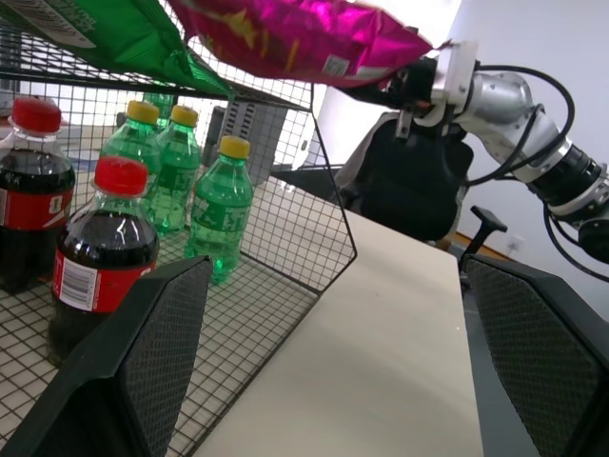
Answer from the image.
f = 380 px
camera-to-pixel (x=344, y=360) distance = 37.4 centimetres
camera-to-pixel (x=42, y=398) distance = 5.5 centimetres
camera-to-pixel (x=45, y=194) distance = 27.9 centimetres
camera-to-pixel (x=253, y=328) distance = 37.0 centimetres
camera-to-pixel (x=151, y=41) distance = 16.9 centimetres
